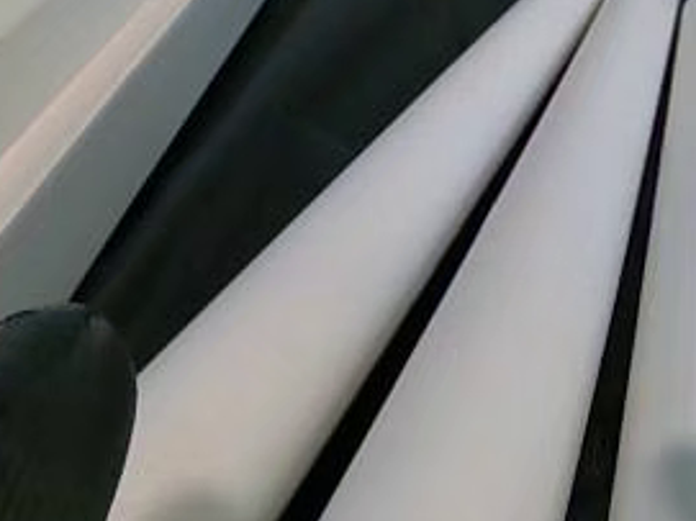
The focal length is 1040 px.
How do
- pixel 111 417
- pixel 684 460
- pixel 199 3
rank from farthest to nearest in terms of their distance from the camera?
pixel 199 3 > pixel 684 460 > pixel 111 417

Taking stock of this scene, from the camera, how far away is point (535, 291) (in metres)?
0.191

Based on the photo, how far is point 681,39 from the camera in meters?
0.325

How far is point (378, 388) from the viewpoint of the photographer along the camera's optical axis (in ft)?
0.632

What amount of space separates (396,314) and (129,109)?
12.5cm

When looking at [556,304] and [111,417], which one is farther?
[556,304]

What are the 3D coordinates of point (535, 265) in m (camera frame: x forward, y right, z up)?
(0.198, 0.036, -0.001)

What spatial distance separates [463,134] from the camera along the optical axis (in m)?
0.247

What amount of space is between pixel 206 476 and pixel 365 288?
0.056 metres

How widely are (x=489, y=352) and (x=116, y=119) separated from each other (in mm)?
148

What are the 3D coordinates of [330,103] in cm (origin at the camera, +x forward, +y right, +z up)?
(32.7, -0.5, 5.0)

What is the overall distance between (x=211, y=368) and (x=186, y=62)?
17.9 centimetres

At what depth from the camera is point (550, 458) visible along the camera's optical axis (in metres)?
0.157

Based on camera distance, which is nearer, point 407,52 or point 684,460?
point 684,460

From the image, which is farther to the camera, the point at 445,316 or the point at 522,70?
the point at 522,70

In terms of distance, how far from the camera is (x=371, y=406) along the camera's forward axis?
0.188 metres

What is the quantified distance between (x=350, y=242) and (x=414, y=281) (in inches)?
0.59

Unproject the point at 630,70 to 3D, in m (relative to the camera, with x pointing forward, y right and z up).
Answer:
(0.288, 0.080, 0.053)

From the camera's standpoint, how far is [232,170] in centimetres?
29.6

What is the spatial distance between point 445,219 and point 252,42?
0.619 feet

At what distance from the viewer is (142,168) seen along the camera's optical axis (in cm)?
29.5

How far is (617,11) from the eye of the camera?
1.102 feet

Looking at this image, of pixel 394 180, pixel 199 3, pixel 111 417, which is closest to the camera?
pixel 111 417
